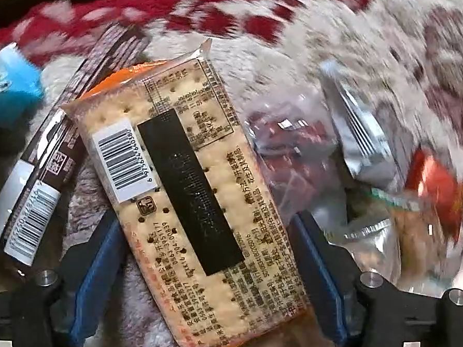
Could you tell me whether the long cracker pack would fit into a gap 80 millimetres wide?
yes
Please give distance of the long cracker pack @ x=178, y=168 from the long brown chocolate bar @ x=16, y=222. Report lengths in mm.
66
